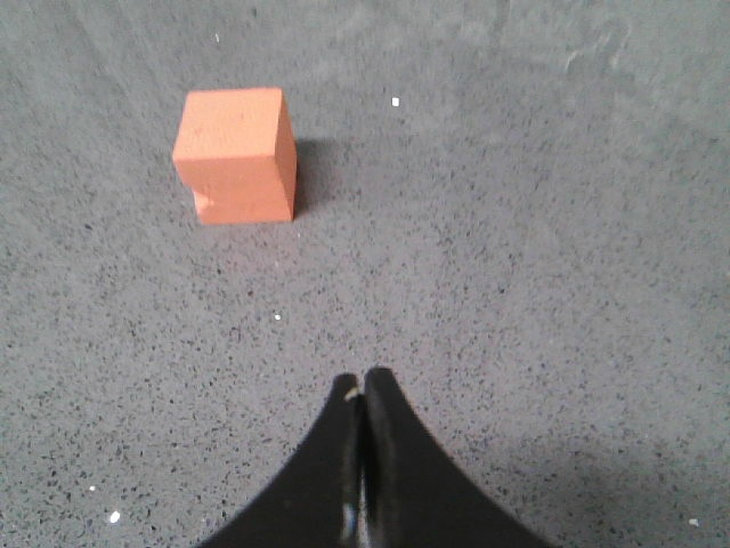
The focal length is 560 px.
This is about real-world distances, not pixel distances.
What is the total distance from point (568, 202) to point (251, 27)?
31.3cm

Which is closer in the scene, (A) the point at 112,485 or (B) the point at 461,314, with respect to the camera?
(A) the point at 112,485

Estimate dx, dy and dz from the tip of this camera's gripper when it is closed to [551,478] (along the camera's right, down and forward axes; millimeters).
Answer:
(87, 71, 151)

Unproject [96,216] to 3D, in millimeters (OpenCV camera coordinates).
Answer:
(-177, -30, 378)

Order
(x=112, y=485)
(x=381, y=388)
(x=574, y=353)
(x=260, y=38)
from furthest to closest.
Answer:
(x=260, y=38)
(x=574, y=353)
(x=112, y=485)
(x=381, y=388)

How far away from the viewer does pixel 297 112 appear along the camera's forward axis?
0.428 m

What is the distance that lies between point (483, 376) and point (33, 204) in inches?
12.49

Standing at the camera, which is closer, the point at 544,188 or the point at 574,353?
the point at 574,353

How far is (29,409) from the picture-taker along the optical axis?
302 millimetres

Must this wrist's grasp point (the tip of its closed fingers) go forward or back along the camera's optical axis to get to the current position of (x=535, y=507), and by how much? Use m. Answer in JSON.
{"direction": "forward", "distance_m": 0.144}

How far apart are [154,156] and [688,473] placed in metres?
0.378

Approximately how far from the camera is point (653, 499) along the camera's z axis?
0.260 meters

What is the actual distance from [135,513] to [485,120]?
1.080ft

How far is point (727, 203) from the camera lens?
1.165ft

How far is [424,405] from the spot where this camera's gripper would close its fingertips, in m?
0.182

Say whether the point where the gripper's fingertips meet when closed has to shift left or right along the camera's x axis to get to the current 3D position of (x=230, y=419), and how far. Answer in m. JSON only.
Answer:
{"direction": "left", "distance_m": 0.071}

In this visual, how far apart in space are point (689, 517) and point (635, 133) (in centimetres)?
25.2

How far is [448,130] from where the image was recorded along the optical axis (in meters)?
0.407

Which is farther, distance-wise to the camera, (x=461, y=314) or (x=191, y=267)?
(x=191, y=267)

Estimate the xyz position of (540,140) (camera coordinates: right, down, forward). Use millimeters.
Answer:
(125, -84, 396)

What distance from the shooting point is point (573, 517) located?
0.257m

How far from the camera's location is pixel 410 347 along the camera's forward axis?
310 mm

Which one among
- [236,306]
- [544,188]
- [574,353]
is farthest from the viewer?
[544,188]

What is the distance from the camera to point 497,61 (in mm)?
449

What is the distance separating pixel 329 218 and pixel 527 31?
249 millimetres

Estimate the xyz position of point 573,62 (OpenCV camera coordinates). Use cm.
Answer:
(16.5, -15.5, 44.3)

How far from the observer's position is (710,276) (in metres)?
0.325
